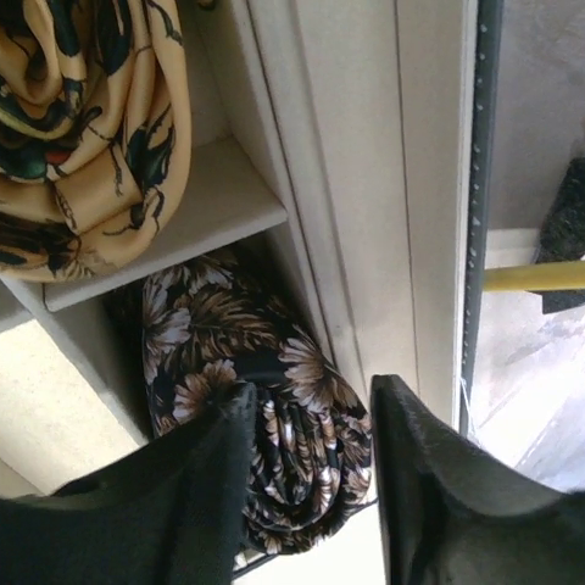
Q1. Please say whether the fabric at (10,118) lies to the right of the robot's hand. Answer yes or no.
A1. no

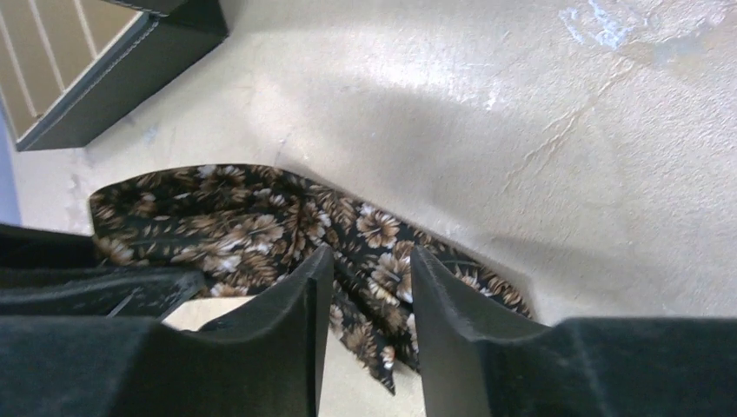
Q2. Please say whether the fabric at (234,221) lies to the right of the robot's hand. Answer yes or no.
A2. no

